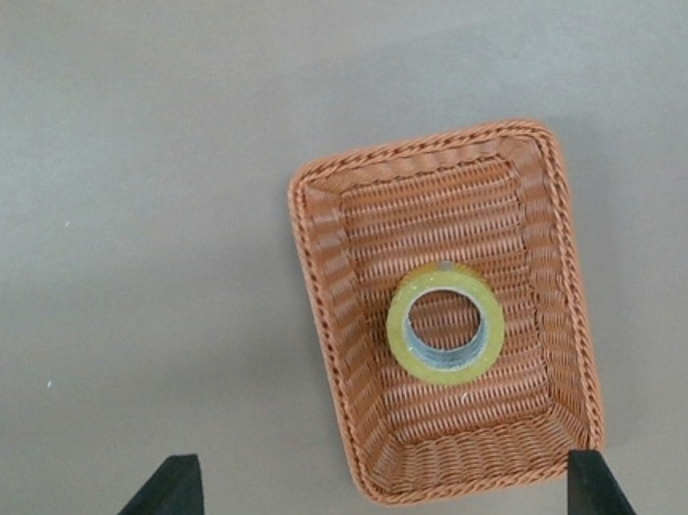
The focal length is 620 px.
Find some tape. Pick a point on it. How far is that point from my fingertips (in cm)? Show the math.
Where the fingertips would meet: pixel (385, 462), depth ≈ 16.4 cm
Tape: pixel (431, 363), depth ≈ 59.0 cm
Ahead = object depth - fingertip depth = 59.0 - 16.4 = 42.6 cm
Right of the fingertips ≈ 1.5 cm
Down from the fingertips ≈ 6.0 cm
Distance = √(ahead² + right² + down²) = √(42.6² + 1.5² + 6.0²) = 43.0 cm
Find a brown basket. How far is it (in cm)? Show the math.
Location: (477, 199)
Opposite edges: (417, 140), (488, 488)
Apparent size = √((488 - 417)² + (488 - 140)²) = 355 px
Physical size ≈ 32.7 cm
Distance from the camera = focal length × physical size / apparent size = 620 × 32.7 / 355 = 57.1 cm
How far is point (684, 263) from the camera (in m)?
0.605
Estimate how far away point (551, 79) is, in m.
0.582
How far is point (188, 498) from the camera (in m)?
0.140
